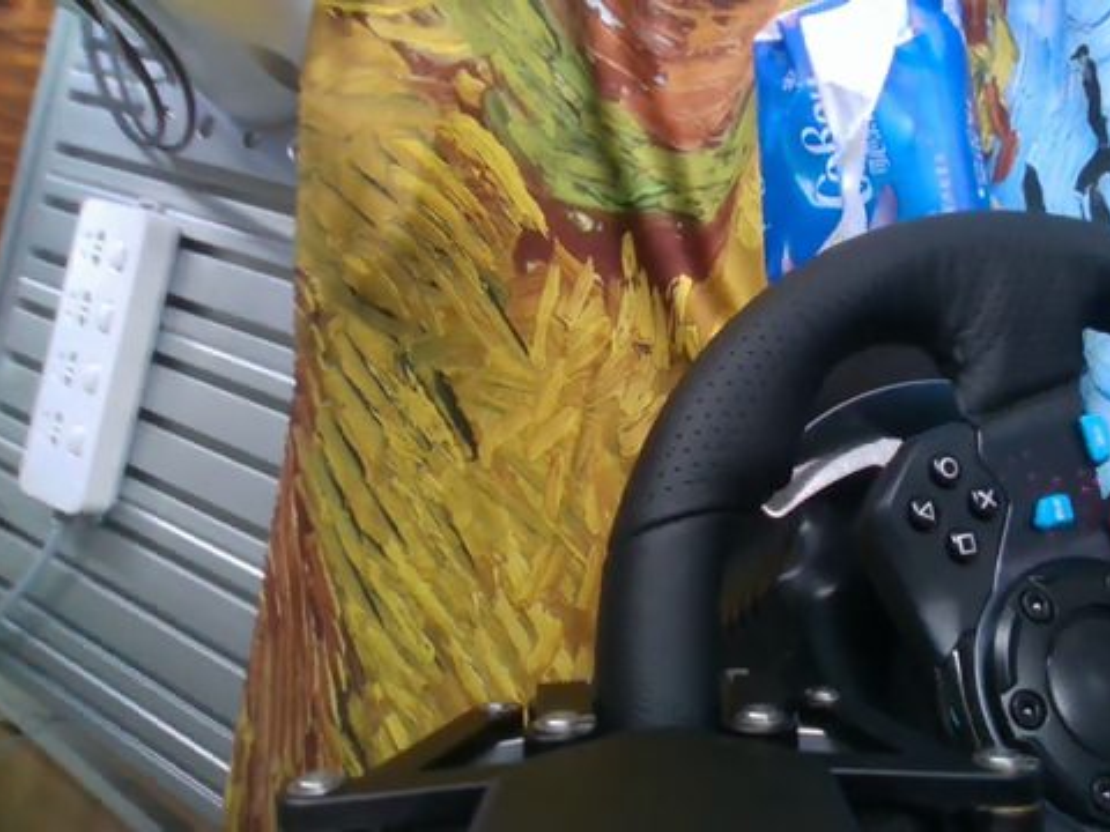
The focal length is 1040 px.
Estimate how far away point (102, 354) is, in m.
0.66
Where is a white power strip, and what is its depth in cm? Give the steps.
Pixel: (93, 347)
Endpoints: (61, 512), (134, 206)
Size in pixels = √((134 - 61)² + (512 - 206)²) = 315 px
Real size ≈ 19.7 cm
Distance = focal length · real size / size in pixels = 1040 · 19.7 / 315 = 65.0 cm
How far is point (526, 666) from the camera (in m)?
0.55
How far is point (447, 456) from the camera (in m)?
0.58
